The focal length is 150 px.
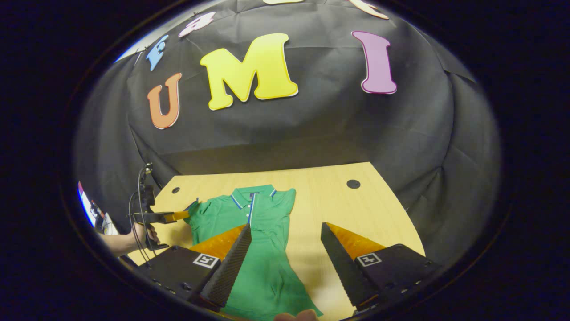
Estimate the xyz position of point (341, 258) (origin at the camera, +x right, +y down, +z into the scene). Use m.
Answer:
(0.043, 0.081, 0.080)

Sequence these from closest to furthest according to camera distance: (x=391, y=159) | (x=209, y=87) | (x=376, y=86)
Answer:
(x=376, y=86) → (x=209, y=87) → (x=391, y=159)

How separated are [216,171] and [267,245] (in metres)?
0.498

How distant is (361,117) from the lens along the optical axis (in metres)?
0.442

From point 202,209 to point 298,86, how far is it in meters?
0.598

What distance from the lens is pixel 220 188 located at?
0.576 metres

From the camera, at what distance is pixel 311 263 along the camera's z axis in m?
0.269

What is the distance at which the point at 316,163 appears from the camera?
612 millimetres

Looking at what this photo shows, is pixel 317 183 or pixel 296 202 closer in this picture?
pixel 296 202

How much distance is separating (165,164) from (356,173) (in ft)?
3.425

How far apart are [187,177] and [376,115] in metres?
0.976

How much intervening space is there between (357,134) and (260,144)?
38.1 centimetres

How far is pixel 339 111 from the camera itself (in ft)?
1.429

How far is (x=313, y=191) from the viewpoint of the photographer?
50.8 cm

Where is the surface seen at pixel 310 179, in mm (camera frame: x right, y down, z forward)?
(102, 71, 569)

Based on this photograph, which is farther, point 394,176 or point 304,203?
point 394,176

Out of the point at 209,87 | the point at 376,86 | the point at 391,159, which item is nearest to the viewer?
the point at 376,86

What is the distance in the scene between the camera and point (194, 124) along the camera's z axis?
0.496 meters

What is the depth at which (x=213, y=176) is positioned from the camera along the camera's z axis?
2.153ft

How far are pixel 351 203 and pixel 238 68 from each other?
66.2 cm

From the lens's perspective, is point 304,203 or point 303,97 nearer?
point 303,97

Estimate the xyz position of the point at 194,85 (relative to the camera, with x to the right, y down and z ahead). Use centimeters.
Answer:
(-37.5, -36.6, 40.9)

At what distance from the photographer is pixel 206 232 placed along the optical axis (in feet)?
1.167
